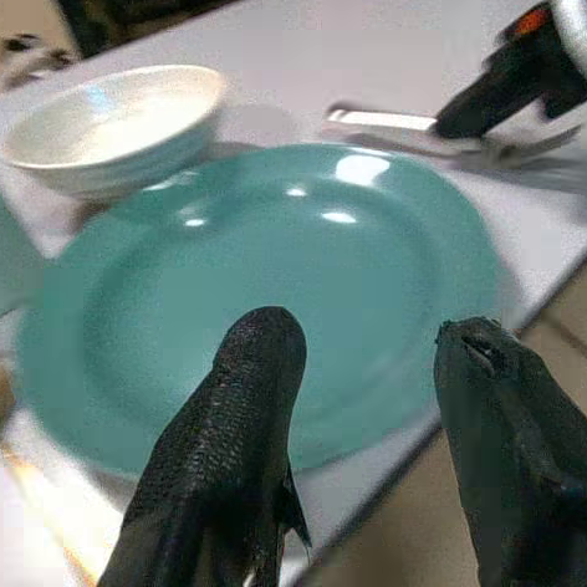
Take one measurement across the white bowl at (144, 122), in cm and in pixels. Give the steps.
Real span ~ 13.3 cm
Edges: (28, 172), (225, 88)
Apparent span = sqrt((225 - 28)**2 + (172 - 88)**2) = 214 px
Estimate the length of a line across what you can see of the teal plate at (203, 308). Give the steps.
Real span ~ 21.4 cm
Edges: (28, 314), (495, 300)
Apparent span = sqrt((495 - 28)**2 + (314 - 300)**2) = 467 px
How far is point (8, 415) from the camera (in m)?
0.238
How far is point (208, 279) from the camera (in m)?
0.281
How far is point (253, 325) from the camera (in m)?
0.088
